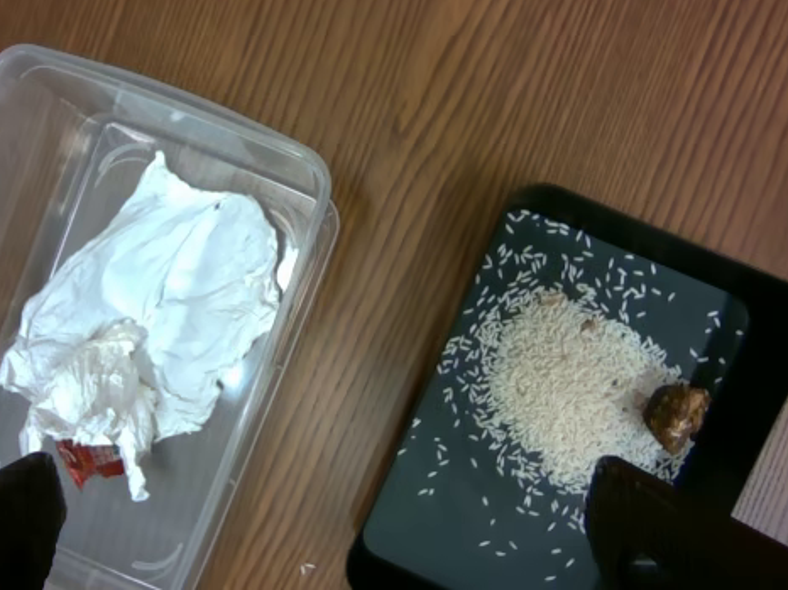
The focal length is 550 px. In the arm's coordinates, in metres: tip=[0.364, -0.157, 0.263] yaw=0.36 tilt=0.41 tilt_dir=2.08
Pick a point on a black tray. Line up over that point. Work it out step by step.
Black tray: at (418, 550)
Going straight down, the gripper lands at: (351, 326)
Offset right in the picture ≈ 0.046 m
Offset up in the picture ≈ -0.149 m
Picture right, in the arm's axes = (cos(yaw), sin(yaw)) = (cos(0.36), sin(0.36)) = (0.936, 0.352)
Picture up, in the arm's axes = (-sin(yaw), cos(yaw)) = (-0.352, 0.936)
Move = offset right · picture right + offset up · picture up = 0.046 · (0.936, 0.352) + (-0.149) · (-0.352, 0.936) = (0.096, -0.123) m
Goal = tip + move = (0.364, -0.157) + (0.096, -0.123) = (0.460, -0.280) m
Length of the move = √(0.096² + (-0.123)²) = 0.156 m
Lined up before moving (within 0.02 m)? 0.156 ≥ 0.02, so no
